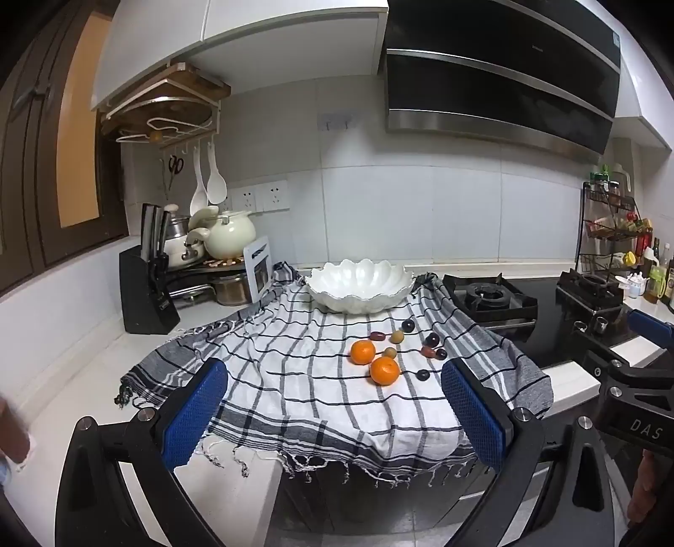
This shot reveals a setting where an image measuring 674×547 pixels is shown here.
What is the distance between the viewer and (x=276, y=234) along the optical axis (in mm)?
801

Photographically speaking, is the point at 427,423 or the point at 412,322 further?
the point at 412,322

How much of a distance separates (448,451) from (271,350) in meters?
0.364

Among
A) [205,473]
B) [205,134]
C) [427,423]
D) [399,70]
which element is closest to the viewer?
[205,473]

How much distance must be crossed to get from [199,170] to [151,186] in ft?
0.724

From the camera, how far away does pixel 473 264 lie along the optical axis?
0.767 meters

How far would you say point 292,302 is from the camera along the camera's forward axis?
0.698 meters

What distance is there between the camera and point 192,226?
0.644 m

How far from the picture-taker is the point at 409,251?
789 mm

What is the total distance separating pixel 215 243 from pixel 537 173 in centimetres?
107.3

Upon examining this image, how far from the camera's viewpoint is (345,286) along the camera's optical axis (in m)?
0.745

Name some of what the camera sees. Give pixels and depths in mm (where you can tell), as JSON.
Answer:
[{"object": "grey-and-white checked cloth", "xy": [294, 391], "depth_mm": 381}, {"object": "white counter", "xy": [84, 378]}, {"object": "empty white scalloped ceramic bowl", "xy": [359, 285], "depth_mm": 752}]

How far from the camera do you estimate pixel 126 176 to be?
2.018 ft

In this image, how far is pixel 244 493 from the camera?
0.690ft

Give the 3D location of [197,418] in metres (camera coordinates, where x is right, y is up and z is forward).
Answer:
(-0.055, -0.053, 0.084)

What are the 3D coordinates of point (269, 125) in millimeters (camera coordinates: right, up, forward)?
(-196, 492, 668)

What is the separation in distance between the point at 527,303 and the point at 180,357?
2.530 ft

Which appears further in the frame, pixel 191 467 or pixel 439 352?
pixel 439 352
